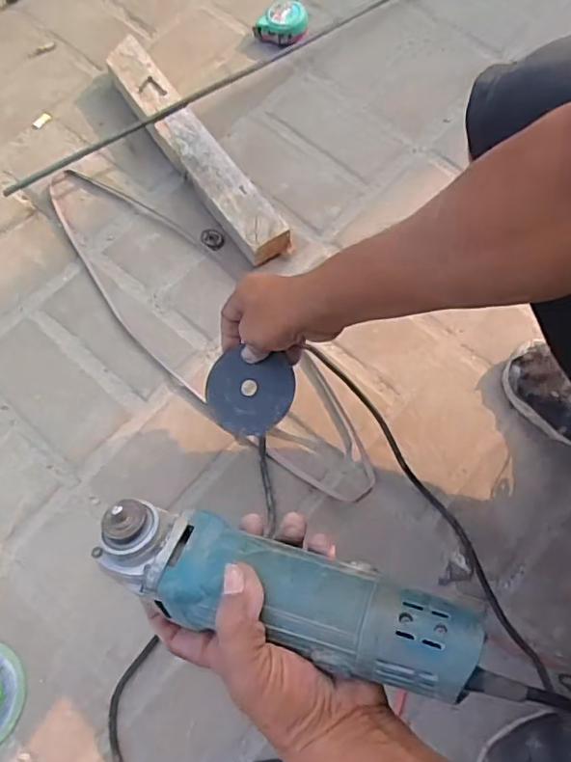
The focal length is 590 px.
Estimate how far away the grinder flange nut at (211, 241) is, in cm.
77.6
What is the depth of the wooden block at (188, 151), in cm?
80.0
